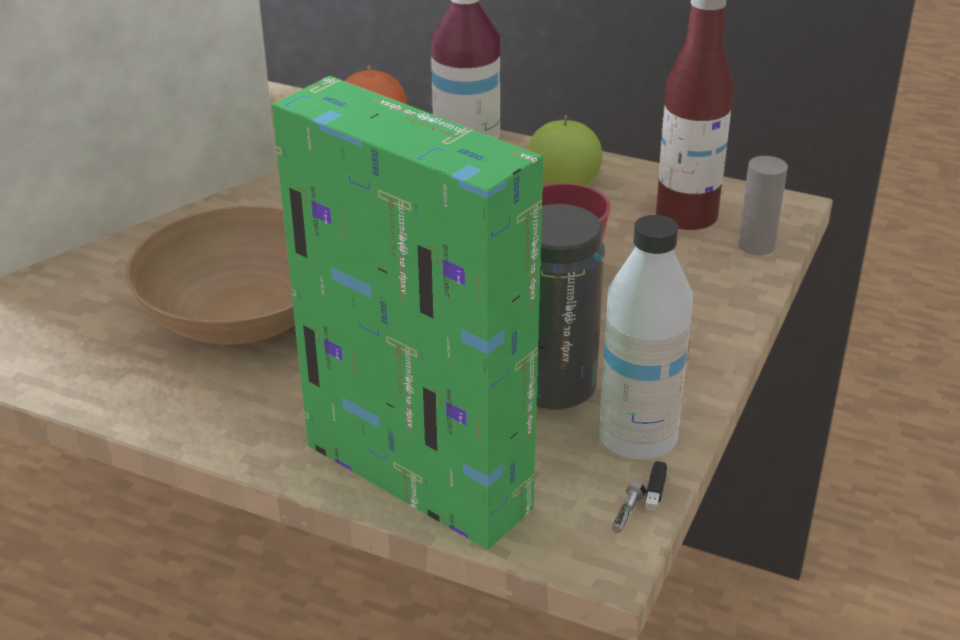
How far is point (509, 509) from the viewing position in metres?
0.919

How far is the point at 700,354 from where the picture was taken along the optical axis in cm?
109.7

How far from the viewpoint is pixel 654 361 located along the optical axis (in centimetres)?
93.8

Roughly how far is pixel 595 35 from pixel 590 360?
0.740m

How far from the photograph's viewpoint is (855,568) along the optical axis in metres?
2.021

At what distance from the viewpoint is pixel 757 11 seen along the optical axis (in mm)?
1542

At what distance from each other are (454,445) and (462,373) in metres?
0.065

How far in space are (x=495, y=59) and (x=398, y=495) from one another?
0.529 meters

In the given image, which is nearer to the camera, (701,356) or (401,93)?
(701,356)

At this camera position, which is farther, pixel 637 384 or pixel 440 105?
pixel 440 105

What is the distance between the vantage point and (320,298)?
0.903 metres

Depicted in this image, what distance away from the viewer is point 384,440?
0.934 meters

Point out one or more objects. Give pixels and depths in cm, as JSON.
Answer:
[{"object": "plug", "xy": [656, 485], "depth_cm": 95.1}, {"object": "cylinder", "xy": [762, 205], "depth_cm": 118.8}]

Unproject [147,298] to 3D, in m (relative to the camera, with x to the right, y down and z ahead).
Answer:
(-0.280, -0.018, 1.112)

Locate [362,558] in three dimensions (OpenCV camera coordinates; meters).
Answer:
(-0.181, 0.368, 2.042)

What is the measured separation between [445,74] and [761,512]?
95.1 cm

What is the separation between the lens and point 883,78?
1.523 metres

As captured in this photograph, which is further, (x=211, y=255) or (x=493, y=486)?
(x=211, y=255)
